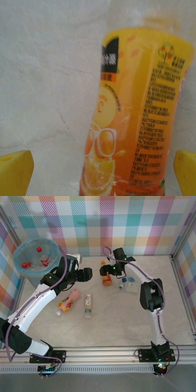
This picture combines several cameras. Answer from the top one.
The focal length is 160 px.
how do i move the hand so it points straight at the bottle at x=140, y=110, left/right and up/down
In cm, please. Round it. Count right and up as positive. [2, 3]
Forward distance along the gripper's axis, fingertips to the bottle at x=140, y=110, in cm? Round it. 1
